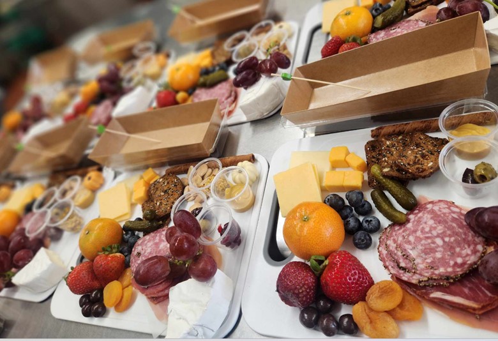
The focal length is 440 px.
**Question:** Kindly provide the distance between the white rind cheese @ (41, 272) and the kraft cardboard box @ (394, 75). Measure in cm. Number only.
**Answer:** 51.0

**Question:** Depth estimate for the food platter @ (140, 304), please. Measure in cm. Number only.
**Answer:** 51.0

**Question:** Distance, the white serving tray @ (237, 110) to the mandarin orange @ (313, 230) (cm)? Number only.
**Answer:** 27.4

**Question:** The white rind cheese @ (41, 272) or pixel (229, 106): which one is farther away from the camera?
**Answer:** pixel (229, 106)

